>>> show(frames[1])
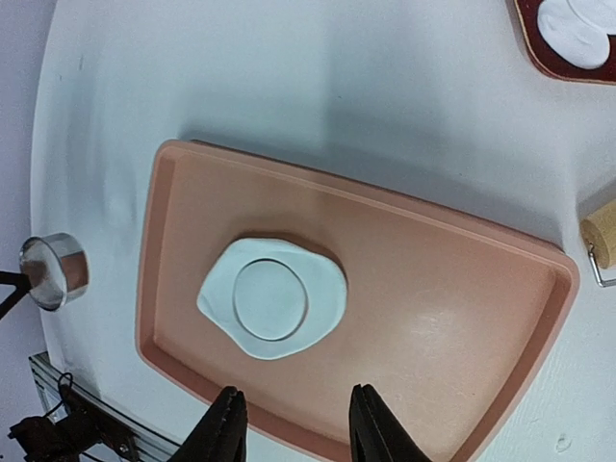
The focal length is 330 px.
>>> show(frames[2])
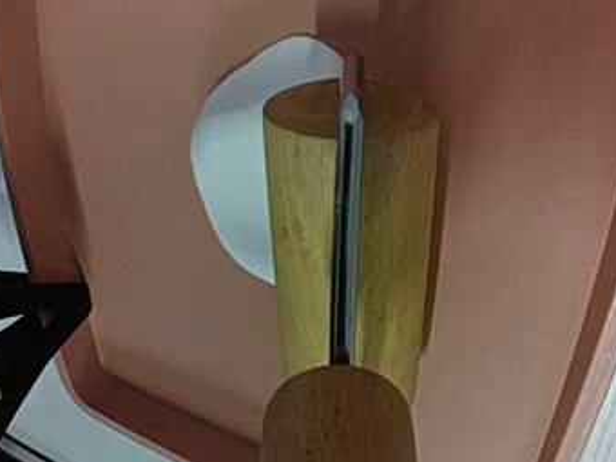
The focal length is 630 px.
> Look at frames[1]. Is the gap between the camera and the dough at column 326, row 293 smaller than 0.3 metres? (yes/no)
Yes.
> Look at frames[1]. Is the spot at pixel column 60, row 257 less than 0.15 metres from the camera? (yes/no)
No.
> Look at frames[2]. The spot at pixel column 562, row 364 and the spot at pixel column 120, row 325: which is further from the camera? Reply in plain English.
Probably the spot at pixel column 120, row 325.
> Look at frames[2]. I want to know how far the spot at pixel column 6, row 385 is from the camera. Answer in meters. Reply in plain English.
The depth is 0.236 metres.
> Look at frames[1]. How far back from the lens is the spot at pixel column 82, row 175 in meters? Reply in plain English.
Roughly 0.363 metres.
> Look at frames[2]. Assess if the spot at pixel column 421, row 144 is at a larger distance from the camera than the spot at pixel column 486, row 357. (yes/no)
No.
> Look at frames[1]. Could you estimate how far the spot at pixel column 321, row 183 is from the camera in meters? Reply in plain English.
I'd say 0.220 metres.
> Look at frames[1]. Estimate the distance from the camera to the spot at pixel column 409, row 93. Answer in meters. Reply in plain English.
0.224 metres.
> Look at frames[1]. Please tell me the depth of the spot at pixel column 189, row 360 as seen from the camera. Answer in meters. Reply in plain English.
Depth: 0.303 metres.
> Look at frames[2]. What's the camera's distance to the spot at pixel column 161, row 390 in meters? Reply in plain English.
About 0.295 metres.
